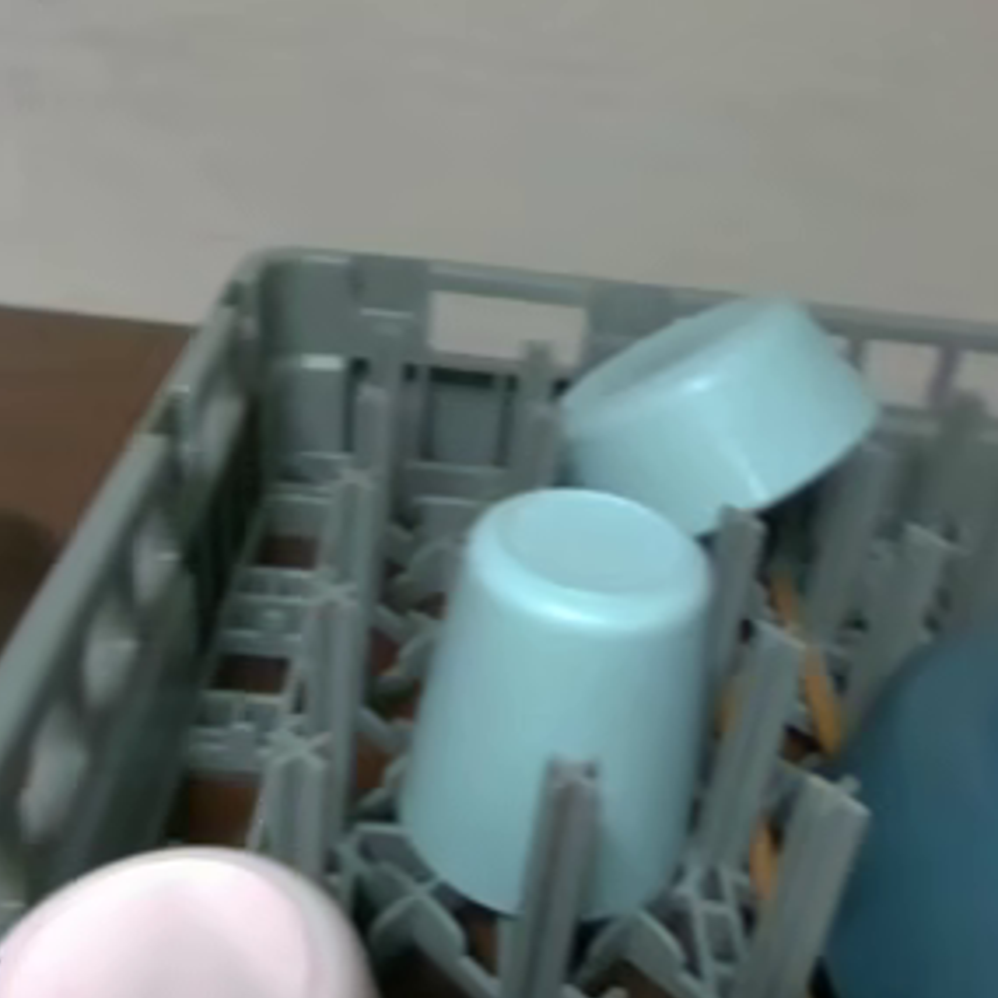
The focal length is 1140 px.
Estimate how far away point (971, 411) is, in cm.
47.0
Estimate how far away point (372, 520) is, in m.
0.38
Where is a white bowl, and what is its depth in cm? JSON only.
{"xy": [723, 411], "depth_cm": 35.3}
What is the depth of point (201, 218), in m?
0.58
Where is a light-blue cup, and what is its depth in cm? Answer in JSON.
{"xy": [569, 660], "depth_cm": 24.1}
